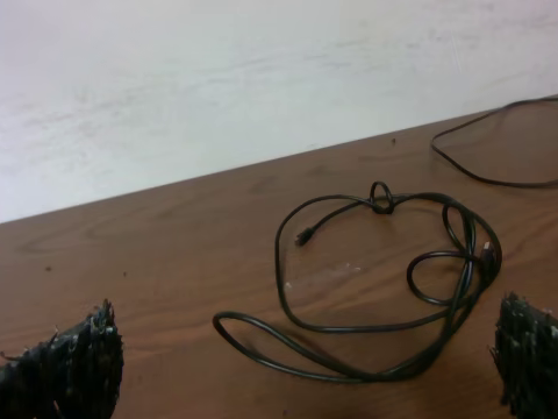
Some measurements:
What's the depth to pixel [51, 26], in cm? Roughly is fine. Looks like 50 cm.
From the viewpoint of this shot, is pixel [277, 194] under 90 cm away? Yes.
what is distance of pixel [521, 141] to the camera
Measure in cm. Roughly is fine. It's roughly 48 cm from the lens.
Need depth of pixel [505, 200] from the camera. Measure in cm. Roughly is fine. 39 cm, roughly.
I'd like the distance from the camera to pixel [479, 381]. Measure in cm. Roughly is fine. Estimated at 24 cm.
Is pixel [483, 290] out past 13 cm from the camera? Yes.
